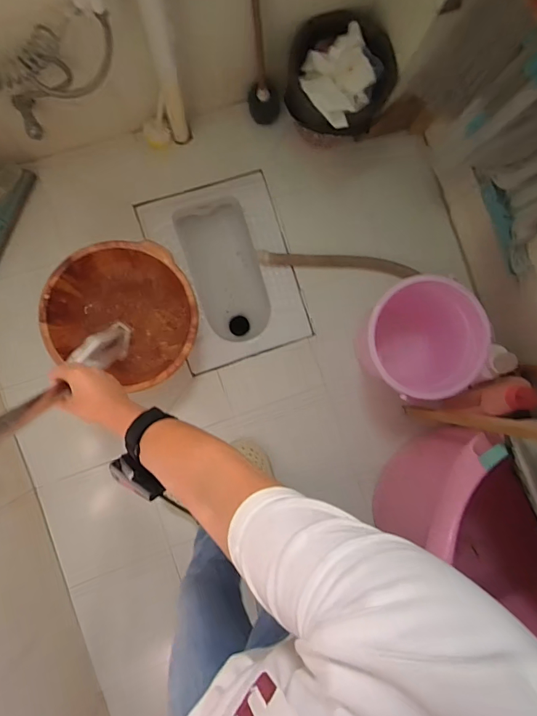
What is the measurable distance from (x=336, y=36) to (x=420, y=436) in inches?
45.35

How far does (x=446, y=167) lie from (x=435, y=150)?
0.068 metres

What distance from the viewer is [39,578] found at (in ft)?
3.672

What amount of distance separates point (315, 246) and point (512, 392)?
32.37 inches

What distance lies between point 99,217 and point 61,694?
4.539ft

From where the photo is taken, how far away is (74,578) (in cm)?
124.7

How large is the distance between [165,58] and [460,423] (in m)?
1.085

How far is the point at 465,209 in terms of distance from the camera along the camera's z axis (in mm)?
1252

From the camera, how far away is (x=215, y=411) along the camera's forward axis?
130.0 centimetres

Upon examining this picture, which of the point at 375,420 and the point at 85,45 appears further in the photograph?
the point at 375,420

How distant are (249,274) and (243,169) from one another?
1.178 feet

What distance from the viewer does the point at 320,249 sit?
5.048 feet

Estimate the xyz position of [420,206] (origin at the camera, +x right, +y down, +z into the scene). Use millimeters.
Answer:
(516, -514, 1390)

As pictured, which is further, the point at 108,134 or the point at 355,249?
the point at 355,249

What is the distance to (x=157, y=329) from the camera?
122.1 centimetres

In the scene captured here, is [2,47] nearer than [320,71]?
Yes

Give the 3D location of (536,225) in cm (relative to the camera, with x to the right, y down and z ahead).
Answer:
(67.8, -33.6, 103.5)

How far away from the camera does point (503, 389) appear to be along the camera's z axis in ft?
3.660

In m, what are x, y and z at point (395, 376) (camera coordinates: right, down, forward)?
(0.494, 0.071, 1.586)

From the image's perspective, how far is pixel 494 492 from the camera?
4.243 feet

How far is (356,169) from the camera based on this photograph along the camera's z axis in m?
1.375

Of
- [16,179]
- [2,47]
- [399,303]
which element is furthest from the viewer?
[399,303]

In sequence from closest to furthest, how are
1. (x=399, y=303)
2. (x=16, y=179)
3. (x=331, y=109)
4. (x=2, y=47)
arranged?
(x=2, y=47)
(x=331, y=109)
(x=16, y=179)
(x=399, y=303)
